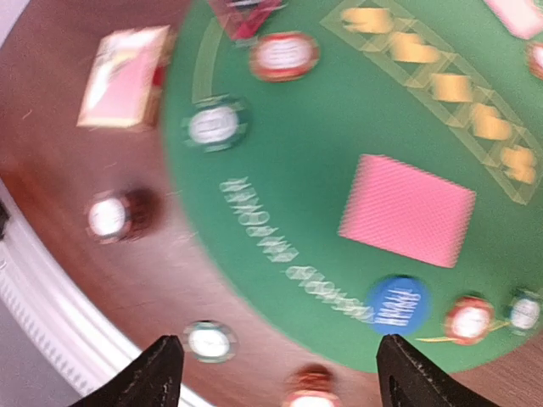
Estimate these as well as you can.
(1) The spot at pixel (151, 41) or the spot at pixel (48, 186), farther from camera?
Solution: spot at pixel (48, 186)
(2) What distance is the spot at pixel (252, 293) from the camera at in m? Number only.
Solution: 0.210
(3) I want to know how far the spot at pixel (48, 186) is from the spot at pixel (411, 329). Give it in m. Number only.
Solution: 0.370
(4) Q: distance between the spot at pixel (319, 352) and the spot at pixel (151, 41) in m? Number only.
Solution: 0.291
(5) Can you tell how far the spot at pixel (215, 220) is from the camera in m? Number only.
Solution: 0.214
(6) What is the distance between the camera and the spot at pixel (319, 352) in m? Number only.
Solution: 0.203
